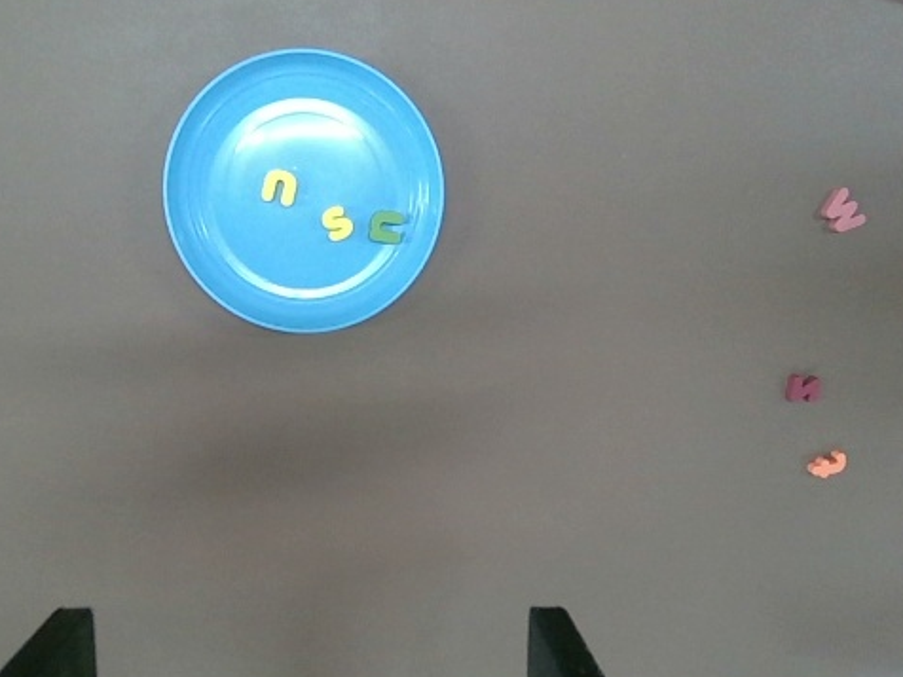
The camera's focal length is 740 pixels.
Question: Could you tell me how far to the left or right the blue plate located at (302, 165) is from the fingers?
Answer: Left: 0.033 m.

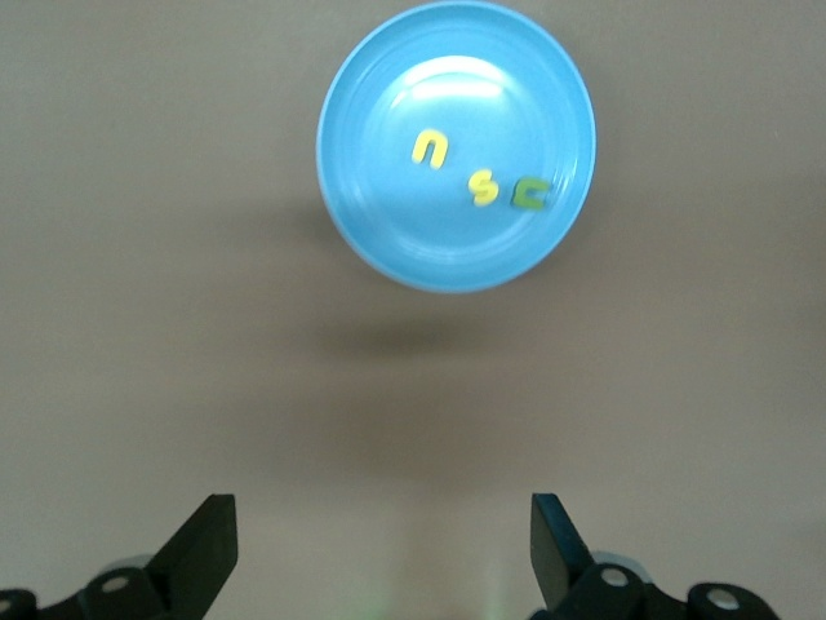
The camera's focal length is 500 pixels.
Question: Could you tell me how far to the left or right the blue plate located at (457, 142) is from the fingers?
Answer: Right: 0.040 m.

